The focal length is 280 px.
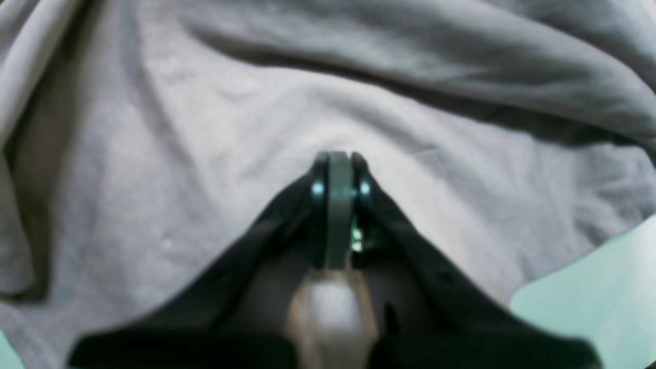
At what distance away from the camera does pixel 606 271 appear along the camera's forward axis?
143 mm

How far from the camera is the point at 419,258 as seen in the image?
0.069 meters

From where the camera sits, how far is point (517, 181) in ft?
0.441

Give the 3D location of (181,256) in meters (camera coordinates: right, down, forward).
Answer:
(-0.063, 0.029, 0.115)

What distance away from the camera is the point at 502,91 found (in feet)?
0.417

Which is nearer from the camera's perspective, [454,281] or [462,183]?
[454,281]

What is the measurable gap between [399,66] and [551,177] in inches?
3.77

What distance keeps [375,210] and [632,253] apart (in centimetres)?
15.8

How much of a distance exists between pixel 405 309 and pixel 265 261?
0.037 metres

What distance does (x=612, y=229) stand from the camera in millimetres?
138

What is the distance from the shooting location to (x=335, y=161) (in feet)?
0.338

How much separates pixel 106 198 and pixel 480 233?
0.165 meters

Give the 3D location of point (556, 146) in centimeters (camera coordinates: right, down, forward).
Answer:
(11.3, -2.1, 14.0)

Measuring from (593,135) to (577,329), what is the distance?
10.1 cm

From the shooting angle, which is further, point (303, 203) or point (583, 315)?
point (583, 315)

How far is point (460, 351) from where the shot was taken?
0.040 metres

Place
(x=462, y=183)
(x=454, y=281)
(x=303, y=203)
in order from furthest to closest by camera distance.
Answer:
1. (x=462, y=183)
2. (x=303, y=203)
3. (x=454, y=281)

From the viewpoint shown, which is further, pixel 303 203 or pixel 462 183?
pixel 462 183

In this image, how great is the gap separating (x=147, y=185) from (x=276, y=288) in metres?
0.075

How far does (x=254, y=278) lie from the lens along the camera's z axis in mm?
64

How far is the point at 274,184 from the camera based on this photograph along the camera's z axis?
121 millimetres

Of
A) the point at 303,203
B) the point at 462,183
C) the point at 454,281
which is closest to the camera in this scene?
the point at 454,281

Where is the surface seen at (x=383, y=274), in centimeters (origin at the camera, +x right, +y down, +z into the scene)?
(1.5, 2.6, 8.3)
